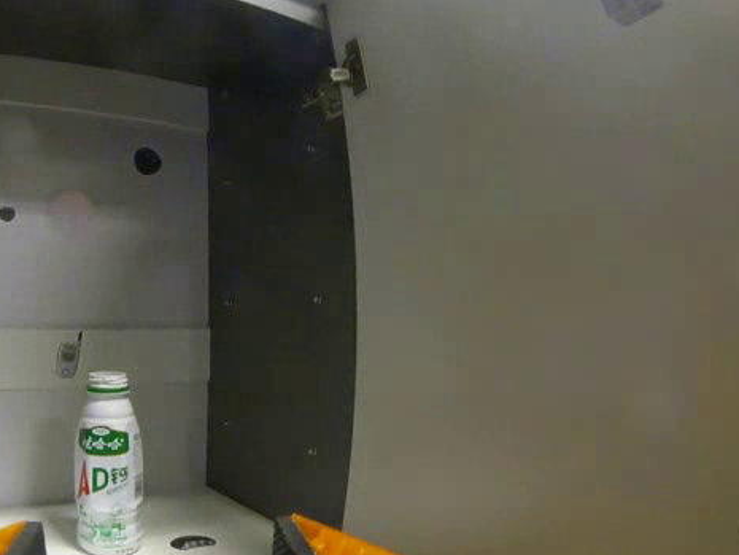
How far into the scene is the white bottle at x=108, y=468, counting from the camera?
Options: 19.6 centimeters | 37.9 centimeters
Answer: 37.9 centimeters
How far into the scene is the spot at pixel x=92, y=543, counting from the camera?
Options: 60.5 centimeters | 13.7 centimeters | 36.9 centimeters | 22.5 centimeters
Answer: 36.9 centimeters
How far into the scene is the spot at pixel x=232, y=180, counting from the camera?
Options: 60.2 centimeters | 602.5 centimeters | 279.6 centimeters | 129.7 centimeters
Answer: 60.2 centimeters
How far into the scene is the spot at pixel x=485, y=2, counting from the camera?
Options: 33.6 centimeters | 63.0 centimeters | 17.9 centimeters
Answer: 33.6 centimeters
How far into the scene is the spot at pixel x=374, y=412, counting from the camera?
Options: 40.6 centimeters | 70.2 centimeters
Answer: 40.6 centimeters
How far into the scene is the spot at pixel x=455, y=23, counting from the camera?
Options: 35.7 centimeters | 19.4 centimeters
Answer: 35.7 centimeters
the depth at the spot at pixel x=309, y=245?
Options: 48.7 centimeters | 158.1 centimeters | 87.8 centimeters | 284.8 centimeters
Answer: 48.7 centimeters
